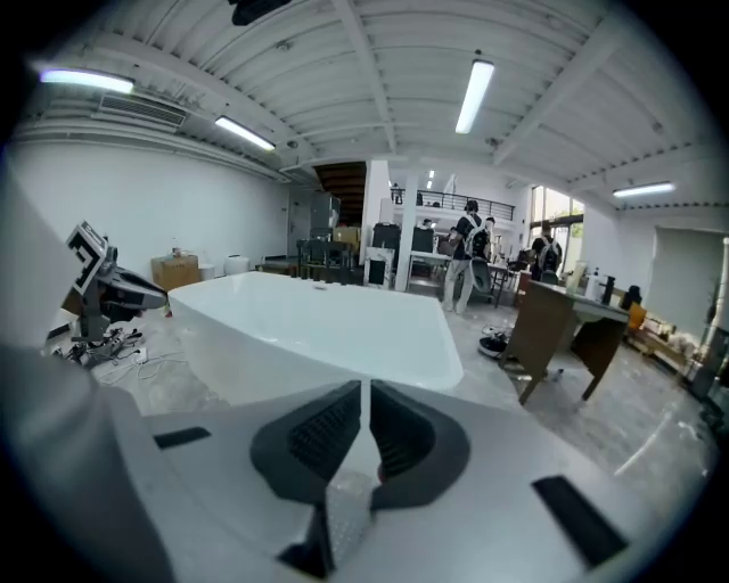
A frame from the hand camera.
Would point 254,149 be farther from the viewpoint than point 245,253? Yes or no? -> no
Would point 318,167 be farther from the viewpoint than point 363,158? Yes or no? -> yes
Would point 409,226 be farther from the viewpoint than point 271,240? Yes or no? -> no
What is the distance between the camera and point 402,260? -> 3.08m
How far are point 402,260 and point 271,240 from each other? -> 3.47m
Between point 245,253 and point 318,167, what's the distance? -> 2.58m
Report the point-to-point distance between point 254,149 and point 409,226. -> 3.37m
